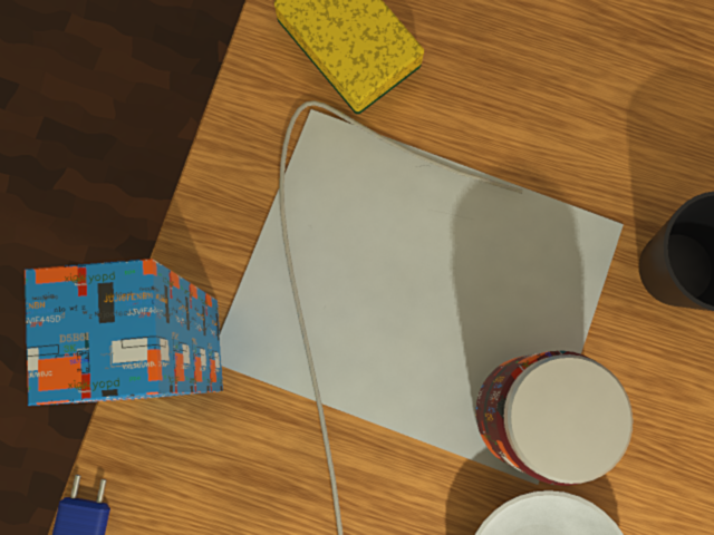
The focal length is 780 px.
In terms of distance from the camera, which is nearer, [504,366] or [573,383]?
[573,383]

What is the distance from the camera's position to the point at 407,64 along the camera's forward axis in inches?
23.67

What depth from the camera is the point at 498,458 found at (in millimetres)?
583

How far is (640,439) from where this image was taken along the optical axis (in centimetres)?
58.8

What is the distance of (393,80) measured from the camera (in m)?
0.610

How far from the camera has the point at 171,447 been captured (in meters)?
0.586

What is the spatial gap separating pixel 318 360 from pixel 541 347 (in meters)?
0.171

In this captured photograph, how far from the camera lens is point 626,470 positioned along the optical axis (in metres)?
0.585

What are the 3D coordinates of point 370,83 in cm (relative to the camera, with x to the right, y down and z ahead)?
(1.1, -14.1, 59.7)

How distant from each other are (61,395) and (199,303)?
14.3cm

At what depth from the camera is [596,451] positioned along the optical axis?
475 mm

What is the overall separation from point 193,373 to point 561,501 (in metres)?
0.275

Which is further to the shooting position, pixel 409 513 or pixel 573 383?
pixel 409 513

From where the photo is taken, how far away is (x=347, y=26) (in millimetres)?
604

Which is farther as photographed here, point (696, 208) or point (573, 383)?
point (696, 208)

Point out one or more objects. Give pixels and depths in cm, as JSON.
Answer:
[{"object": "plug", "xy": [81, 513], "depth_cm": 56.4}, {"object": "jar", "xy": [555, 417], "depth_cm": 47.8}, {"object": "box", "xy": [118, 333], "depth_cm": 39.9}]

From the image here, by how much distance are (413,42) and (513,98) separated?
0.095 metres

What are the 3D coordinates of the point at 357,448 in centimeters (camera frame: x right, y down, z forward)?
(0.1, 13.6, 58.6)
